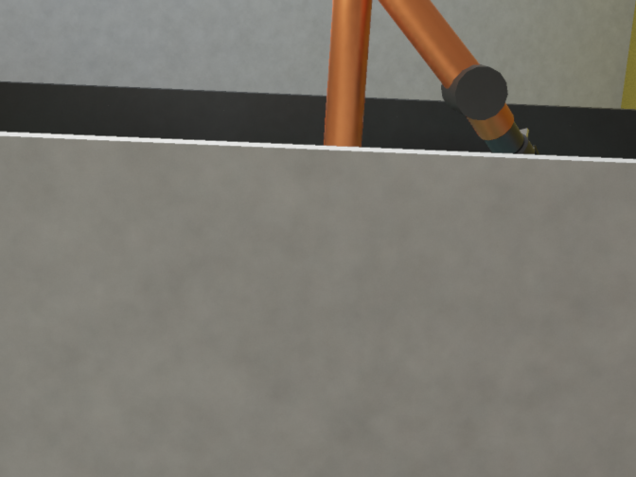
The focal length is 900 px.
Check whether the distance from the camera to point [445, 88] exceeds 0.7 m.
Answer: Yes.
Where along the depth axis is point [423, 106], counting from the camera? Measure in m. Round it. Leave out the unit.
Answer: 1.8
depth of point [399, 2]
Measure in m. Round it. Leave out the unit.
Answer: 1.2
